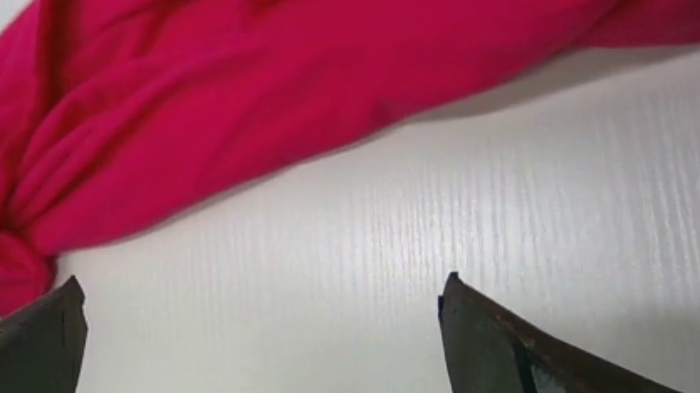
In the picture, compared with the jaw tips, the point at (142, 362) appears lower.
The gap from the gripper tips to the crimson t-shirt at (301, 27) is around 0.144 m.
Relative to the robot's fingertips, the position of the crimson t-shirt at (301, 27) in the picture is higher.
